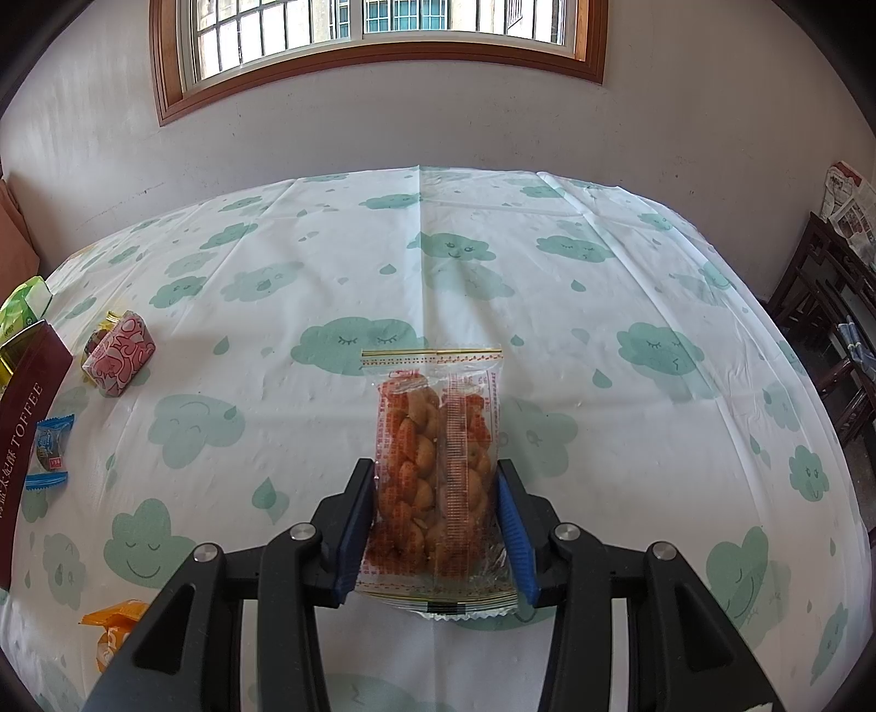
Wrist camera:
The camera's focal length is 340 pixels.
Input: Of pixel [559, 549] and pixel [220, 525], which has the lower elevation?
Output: It's pixel [220, 525].
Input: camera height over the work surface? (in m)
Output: It's 0.124 m up.
